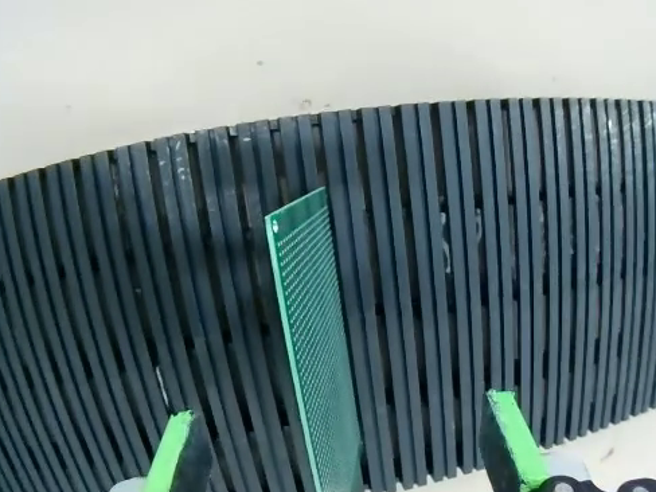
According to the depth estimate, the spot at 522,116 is 192 mm from the camera.
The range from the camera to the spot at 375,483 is 213 mm.
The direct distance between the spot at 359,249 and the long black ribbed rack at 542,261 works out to 86 mm.
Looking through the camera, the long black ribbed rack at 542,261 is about 206 mm away.
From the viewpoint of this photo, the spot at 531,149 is 194 mm away.
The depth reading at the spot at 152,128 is 194 mm.
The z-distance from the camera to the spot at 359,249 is 192 mm.
